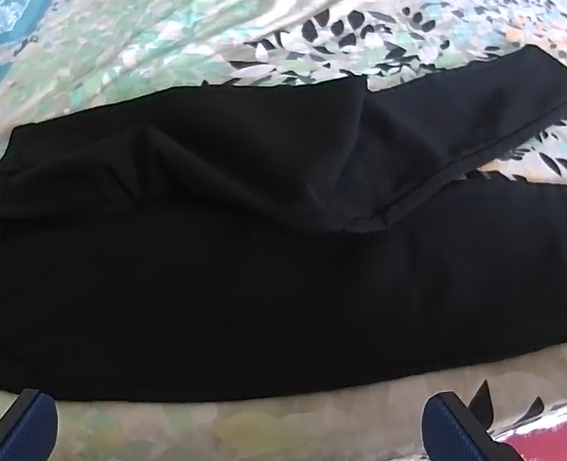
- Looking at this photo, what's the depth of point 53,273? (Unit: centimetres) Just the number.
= 37.5
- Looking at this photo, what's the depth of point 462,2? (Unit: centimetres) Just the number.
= 64.6
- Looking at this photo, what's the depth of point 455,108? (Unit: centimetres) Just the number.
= 47.3
